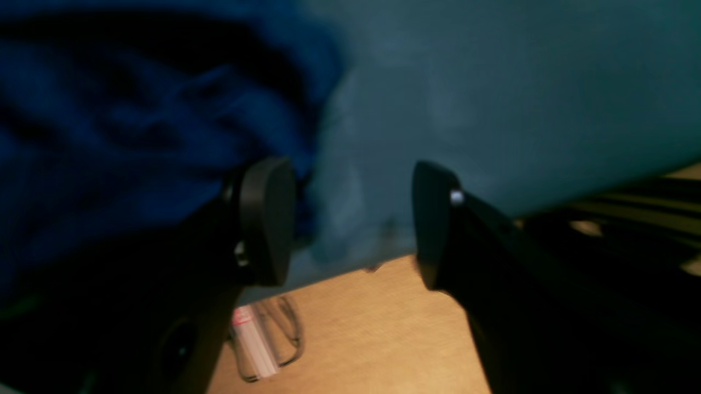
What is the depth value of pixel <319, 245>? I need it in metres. around 0.138m
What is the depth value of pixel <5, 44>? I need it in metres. around 0.122m
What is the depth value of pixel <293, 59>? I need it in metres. around 0.130m
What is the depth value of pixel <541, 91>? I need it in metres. around 0.136m
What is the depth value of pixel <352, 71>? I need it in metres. around 0.133m
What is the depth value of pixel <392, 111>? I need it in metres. around 0.135m
